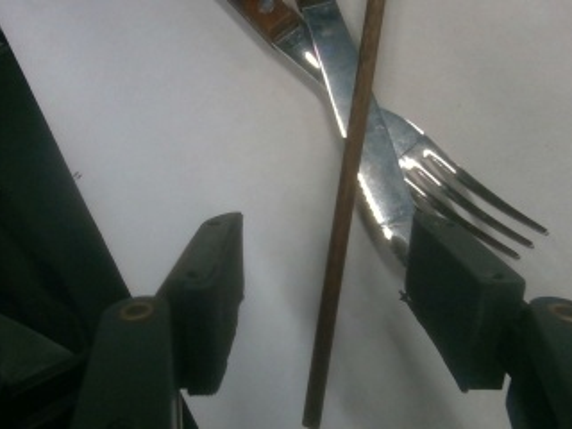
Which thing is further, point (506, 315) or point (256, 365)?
point (256, 365)

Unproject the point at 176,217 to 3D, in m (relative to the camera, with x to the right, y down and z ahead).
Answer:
(-0.038, 0.001, 0.134)

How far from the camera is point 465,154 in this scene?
0.126 meters

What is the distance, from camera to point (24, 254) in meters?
0.205

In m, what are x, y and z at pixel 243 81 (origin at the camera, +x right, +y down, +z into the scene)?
(-0.015, -0.048, 0.141)

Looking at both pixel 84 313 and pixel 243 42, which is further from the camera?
pixel 84 313

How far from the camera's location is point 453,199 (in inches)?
4.86

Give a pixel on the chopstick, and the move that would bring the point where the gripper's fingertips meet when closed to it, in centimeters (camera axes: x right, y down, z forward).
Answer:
(351, 179), offset (1.1, -1.8, 1.4)

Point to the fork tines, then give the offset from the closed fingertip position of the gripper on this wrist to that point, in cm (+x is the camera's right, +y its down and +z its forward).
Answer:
(469,201), offset (4.8, -1.1, 1.1)

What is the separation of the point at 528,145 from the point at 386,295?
6.7cm

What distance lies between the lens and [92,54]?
151 mm

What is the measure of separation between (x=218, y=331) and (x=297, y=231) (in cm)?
6.0

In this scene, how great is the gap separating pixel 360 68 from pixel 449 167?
0.045 metres

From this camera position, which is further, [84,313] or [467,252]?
[84,313]

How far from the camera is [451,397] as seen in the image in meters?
0.113

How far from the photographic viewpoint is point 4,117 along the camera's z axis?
9.33 inches

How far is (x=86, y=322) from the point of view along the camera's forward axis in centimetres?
19.3

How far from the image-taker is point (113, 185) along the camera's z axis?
0.456ft

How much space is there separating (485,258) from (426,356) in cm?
5.6
